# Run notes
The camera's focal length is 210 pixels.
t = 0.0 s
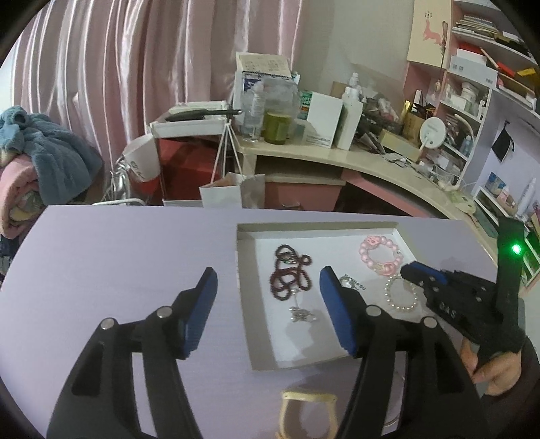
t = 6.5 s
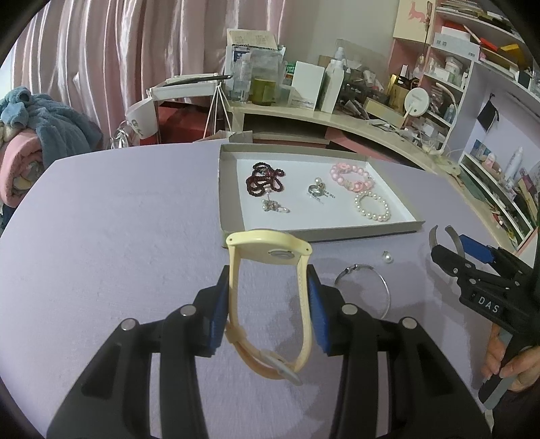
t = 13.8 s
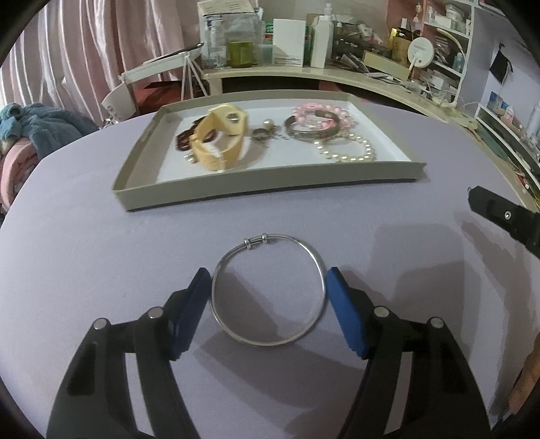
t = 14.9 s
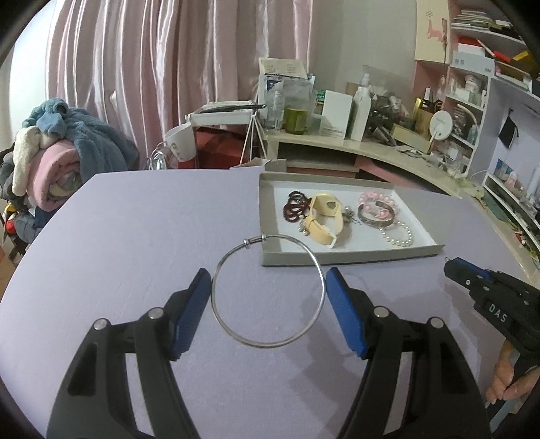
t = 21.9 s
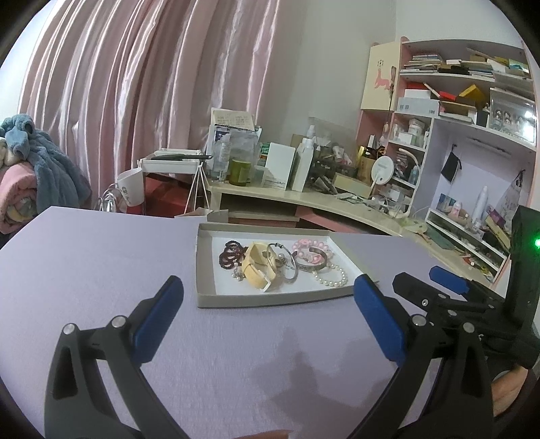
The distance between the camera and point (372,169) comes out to 1074 millimeters.
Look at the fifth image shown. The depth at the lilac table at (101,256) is 257 millimeters.
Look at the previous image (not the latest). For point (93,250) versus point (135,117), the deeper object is point (135,117).
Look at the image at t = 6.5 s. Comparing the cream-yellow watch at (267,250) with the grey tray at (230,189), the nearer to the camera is the cream-yellow watch.
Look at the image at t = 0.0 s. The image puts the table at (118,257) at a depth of 232 millimeters.
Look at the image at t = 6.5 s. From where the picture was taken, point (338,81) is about 643 millimeters away.
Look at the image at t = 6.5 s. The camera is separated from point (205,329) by 70 millimeters.
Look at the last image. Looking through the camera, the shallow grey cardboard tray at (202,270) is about 299 millimeters away.
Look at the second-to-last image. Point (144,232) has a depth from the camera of 269 millimeters.
